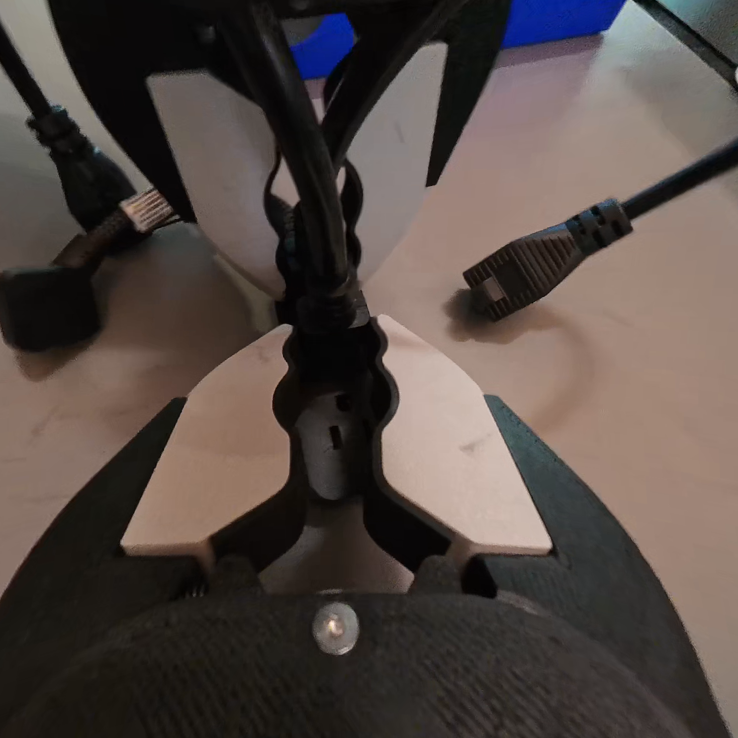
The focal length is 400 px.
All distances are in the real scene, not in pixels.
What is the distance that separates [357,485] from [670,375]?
15.5 centimetres

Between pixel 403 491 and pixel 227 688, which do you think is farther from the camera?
pixel 403 491

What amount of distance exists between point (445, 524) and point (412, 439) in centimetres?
1.9

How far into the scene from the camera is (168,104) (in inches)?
3.43

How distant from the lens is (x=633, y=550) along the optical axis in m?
0.068

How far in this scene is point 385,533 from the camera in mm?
77

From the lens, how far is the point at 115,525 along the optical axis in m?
0.064

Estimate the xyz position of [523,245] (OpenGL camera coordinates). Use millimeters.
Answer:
(64, 53, -172)

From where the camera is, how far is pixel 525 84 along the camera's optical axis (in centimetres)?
28.7

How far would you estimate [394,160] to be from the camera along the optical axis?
11.4cm

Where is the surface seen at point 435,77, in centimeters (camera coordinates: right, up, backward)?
(1.6, 7.3, -9.8)

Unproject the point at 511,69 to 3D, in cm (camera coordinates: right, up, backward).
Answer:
(10.5, 22.3, -29.4)

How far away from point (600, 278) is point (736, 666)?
16.0cm

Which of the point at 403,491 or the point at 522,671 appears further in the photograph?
the point at 403,491

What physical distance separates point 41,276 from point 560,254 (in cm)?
21.1

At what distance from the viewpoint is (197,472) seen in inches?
2.90

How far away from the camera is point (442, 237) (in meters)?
0.221

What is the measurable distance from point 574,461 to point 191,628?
0.534 feet

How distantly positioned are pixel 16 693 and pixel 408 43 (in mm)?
116

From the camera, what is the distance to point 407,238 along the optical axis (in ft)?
0.716

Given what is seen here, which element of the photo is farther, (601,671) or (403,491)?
(403,491)
